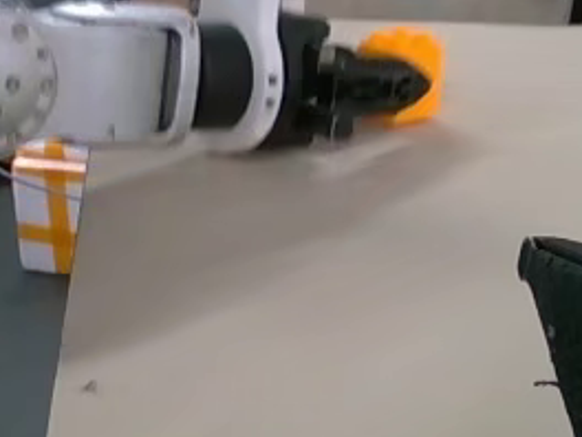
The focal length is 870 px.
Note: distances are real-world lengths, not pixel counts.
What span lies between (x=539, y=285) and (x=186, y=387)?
7.21 inches

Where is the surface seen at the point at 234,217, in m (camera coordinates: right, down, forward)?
(-0.025, -0.001, 0.374)

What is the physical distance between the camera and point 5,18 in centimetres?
29.9

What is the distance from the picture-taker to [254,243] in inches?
14.03

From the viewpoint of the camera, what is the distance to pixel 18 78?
301 millimetres

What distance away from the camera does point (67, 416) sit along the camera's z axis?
0.256 metres

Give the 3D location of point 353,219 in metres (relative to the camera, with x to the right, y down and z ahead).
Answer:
(0.026, 0.000, 0.382)

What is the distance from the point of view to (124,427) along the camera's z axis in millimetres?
255

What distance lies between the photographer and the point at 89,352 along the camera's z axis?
28.4cm

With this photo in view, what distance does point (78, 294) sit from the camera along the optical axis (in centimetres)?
31.4

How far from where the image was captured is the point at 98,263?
333 mm

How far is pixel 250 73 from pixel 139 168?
7.3cm

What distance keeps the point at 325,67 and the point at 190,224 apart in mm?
99

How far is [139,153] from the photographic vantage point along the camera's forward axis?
16.63 inches

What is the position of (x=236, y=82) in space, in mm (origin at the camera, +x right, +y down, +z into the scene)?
(-24, -59, 374)

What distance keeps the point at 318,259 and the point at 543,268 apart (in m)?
0.243

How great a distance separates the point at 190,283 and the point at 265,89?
3.91 inches
